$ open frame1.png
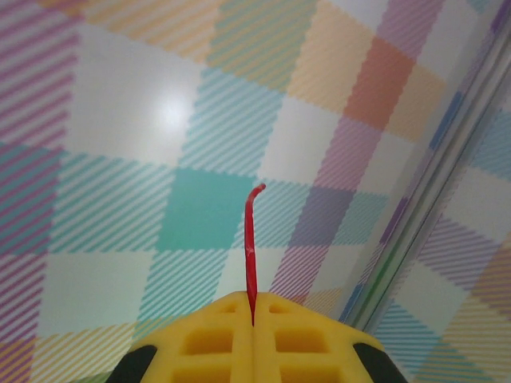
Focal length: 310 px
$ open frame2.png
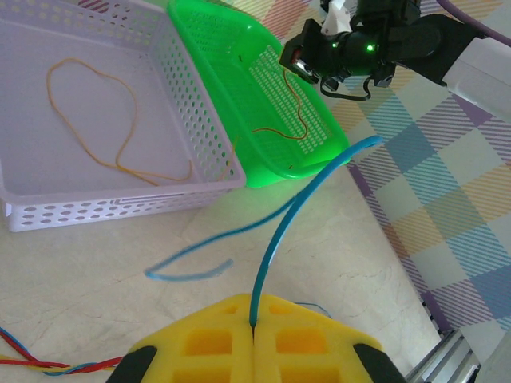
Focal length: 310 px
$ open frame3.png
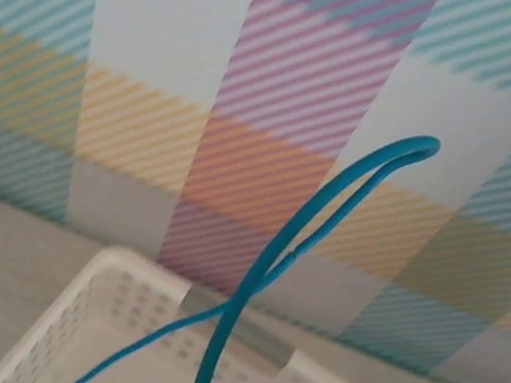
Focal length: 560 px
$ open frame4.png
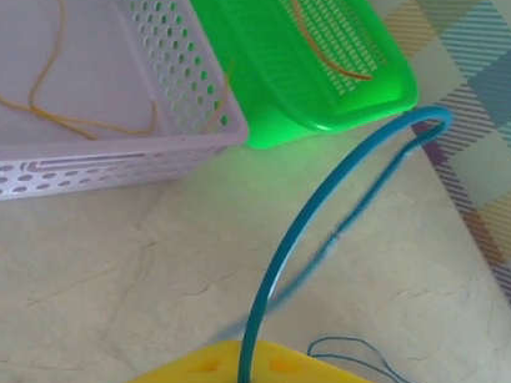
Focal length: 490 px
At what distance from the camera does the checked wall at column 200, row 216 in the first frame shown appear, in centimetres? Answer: Depth: 31.1 cm.
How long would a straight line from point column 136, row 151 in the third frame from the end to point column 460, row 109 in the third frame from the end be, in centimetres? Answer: Looks like 65.1 cm.
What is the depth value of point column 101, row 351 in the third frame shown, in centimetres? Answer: Roughly 39.5 cm.
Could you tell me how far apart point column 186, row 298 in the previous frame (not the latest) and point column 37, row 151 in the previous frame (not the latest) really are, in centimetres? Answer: About 17.4 cm apart.
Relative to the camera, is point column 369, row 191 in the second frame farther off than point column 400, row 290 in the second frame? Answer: yes
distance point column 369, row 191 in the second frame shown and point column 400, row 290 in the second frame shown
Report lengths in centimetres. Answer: roughly 27.3 cm
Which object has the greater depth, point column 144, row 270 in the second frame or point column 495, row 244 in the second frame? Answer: Probably point column 495, row 244 in the second frame.
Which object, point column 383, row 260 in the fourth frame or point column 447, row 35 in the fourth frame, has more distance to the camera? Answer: I'd go with point column 447, row 35 in the fourth frame.
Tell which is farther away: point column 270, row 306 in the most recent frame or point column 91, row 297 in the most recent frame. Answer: Point column 270, row 306 in the most recent frame is deeper.
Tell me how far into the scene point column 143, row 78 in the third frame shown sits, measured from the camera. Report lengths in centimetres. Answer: It's roughly 36.0 cm from the lens.
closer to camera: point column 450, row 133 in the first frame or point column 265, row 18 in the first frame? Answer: It looks like point column 265, row 18 in the first frame is nearer.
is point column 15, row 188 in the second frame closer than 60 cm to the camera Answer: yes
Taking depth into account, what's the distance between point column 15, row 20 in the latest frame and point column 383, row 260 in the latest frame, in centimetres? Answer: About 42.5 cm apart.
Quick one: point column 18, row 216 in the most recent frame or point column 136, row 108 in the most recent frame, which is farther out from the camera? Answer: Point column 136, row 108 in the most recent frame sits farther back.
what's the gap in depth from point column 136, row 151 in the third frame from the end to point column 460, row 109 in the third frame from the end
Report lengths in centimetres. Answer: Point column 460, row 109 in the third frame from the end is farther by 22.7 cm.
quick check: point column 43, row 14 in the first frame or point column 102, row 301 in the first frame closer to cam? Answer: Point column 43, row 14 in the first frame, it seems.
